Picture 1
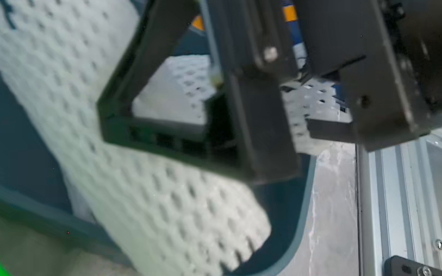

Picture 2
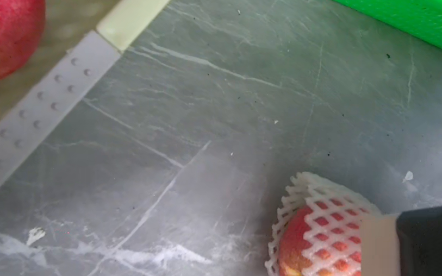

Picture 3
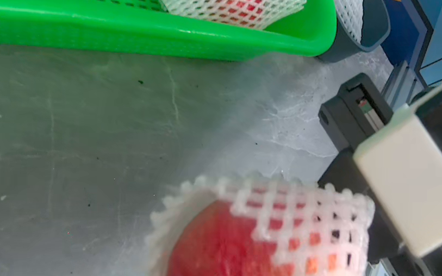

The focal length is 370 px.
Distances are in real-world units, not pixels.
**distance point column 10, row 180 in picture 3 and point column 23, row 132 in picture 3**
roughly 29 millimeters

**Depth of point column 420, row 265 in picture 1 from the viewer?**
roughly 320 millimeters

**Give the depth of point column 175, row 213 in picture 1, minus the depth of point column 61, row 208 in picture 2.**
-55 millimeters

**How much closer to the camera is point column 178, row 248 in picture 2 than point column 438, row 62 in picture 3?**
416 millimeters

